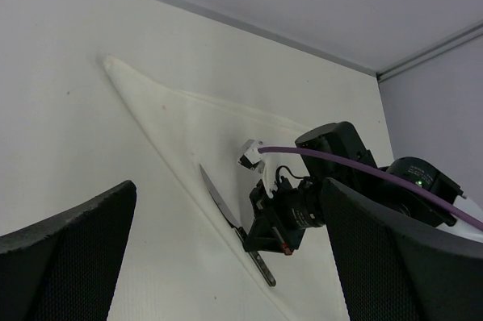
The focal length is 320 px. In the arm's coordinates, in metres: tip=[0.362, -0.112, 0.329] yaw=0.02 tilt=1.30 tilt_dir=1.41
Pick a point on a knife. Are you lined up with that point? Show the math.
Knife: at (220, 202)
Where the gripper would land, going straight down: (95, 235)
Error right in the picture ≈ 0.182 m
Error up in the picture ≈ 0.060 m
Picture right, in the arm's axes = (cos(yaw), sin(yaw)) = (cos(0.02), sin(0.02)) = (1.000, 0.020)
Picture up, in the arm's axes = (-sin(yaw), cos(yaw)) = (-0.020, 1.000)
Move = error right × picture right + error up × picture up = 0.182 × (1.000, 0.020) + 0.060 × (-0.020, 1.000) = (0.181, 0.064) m
Goal = tip + move = (0.362, -0.112) + (0.181, 0.064) = (0.543, -0.048) m
Length of the move = √(0.181² + 0.064²) = 0.192 m
Lined up (within 0.02 m)? 0.192 ≥ 0.02, so no
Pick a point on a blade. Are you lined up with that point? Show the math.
Blade: at (211, 187)
Where the gripper would land, going straight down: (95, 235)
Error right in the picture ≈ 0.166 m
Error up in the picture ≈ 0.083 m
Picture right, in the arm's axes = (cos(yaw), sin(yaw)) = (cos(0.02), sin(0.02)) = (1.000, 0.020)
Picture up, in the arm's axes = (-sin(yaw), cos(yaw)) = (-0.020, 1.000)
Move = error right × picture right + error up × picture up = 0.166 × (1.000, 0.020) + 0.083 × (-0.020, 1.000) = (0.164, 0.086) m
Goal = tip + move = (0.362, -0.112) + (0.164, 0.086) = (0.526, -0.026) m
Length of the move = √(0.164² + 0.086²) = 0.185 m
Lined up (within 0.02 m)? 0.185 ≥ 0.02, so no
